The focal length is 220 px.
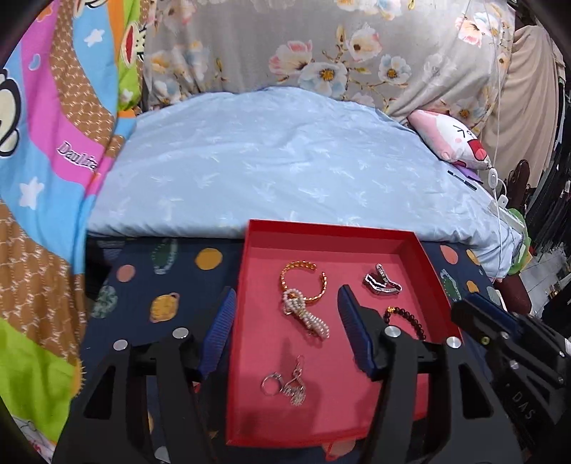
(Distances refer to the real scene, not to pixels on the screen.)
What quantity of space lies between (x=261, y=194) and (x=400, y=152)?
56.0cm

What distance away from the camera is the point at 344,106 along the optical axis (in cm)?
84.3

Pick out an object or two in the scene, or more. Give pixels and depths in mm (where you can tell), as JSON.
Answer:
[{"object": "gold bangle", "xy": [303, 282]}, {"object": "pink plush pillow", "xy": [450, 142], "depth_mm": 659}, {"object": "silver bracelet", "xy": [382, 284]}, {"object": "red tray", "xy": [428, 263], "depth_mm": 246}, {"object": "dark bead bracelet", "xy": [408, 317]}, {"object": "light blue quilt", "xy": [286, 164], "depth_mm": 412}]

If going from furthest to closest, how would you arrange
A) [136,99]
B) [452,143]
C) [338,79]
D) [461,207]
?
[338,79]
[452,143]
[136,99]
[461,207]

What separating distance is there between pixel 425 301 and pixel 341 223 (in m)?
0.165

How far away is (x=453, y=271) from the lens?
300 millimetres

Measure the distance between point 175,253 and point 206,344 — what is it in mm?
238

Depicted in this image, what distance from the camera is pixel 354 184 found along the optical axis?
0.394 meters

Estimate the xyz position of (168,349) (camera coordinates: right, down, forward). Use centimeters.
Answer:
(-4.1, 4.2, 6.2)

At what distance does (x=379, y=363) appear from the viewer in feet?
0.203

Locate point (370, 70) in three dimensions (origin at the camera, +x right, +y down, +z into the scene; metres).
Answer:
(0.381, -0.723, 0.730)

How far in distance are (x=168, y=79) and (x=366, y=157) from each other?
35.42 inches

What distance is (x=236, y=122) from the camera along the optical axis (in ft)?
1.920

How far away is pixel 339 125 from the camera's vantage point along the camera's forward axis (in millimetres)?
692

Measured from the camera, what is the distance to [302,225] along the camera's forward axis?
274 millimetres

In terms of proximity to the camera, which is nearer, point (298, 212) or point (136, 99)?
point (298, 212)

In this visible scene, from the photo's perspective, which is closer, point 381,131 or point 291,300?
point 291,300

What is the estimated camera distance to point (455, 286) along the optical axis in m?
0.279
